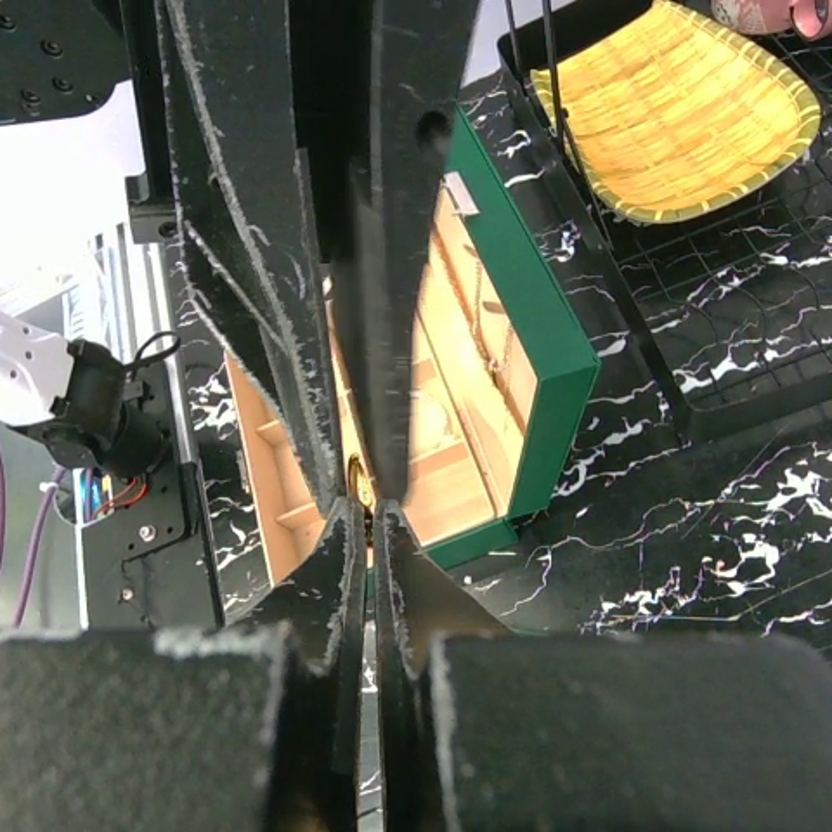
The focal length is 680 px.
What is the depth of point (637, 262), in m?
0.548
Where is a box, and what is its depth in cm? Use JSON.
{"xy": [503, 307], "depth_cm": 32.1}
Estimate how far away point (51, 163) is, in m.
0.702
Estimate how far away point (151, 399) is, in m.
0.655
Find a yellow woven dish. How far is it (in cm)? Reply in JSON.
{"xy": [689, 117], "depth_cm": 55.0}
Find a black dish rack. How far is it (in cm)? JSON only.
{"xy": [765, 307], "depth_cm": 50.0}
